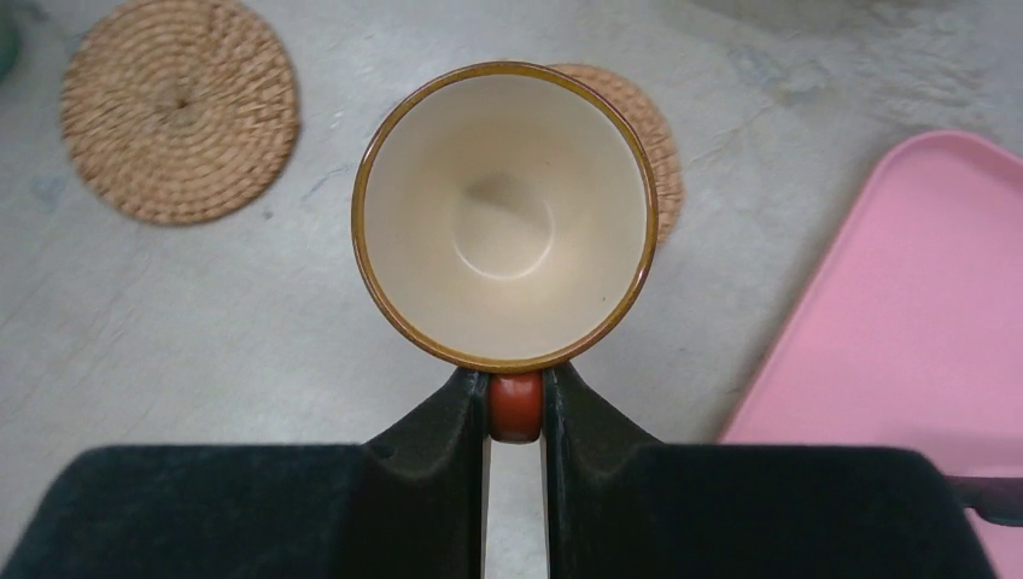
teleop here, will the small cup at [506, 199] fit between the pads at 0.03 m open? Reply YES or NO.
NO
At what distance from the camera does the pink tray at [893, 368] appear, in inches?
The depth is 8.9 in.
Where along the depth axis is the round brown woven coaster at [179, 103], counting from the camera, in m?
Roughly 0.232 m.
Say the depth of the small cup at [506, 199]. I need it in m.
Somewhere near 0.125 m.
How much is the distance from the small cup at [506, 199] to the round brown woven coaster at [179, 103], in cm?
I'd say 19.5 cm.
